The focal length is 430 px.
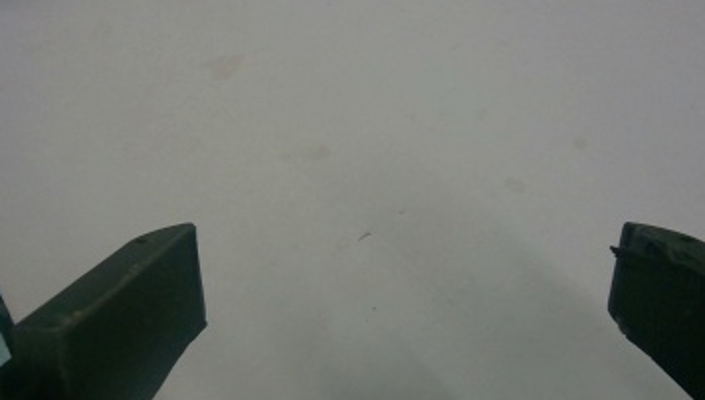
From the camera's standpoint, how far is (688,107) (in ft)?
0.67

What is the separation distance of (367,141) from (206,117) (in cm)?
8.0

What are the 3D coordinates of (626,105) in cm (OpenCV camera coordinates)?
(13.5, -4.6, 20.7)

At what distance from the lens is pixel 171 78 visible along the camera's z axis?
23.0cm

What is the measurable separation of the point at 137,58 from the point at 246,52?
6.0 cm

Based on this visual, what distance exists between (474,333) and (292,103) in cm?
13.8

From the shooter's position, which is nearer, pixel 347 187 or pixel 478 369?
pixel 478 369

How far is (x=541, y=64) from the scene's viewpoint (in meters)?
0.23

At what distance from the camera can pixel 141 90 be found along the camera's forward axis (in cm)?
22.7

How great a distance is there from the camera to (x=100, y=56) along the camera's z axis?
0.800 ft

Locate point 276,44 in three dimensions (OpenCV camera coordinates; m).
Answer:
(-0.042, -0.086, 0.243)

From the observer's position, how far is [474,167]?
191 millimetres

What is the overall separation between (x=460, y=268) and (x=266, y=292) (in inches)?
2.92

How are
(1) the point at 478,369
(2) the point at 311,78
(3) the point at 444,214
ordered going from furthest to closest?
(2) the point at 311,78 > (3) the point at 444,214 > (1) the point at 478,369

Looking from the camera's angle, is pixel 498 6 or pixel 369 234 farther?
pixel 498 6

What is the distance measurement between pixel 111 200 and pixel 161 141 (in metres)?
0.04

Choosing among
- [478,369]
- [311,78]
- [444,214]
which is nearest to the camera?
[478,369]

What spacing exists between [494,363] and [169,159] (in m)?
0.16

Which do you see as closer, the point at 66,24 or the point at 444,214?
the point at 444,214

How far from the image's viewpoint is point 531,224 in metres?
0.17

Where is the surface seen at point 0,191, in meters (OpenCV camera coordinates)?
(-0.154, -0.004, 0.194)

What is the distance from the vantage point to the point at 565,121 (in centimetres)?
20.3

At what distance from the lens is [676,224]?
6.63 inches
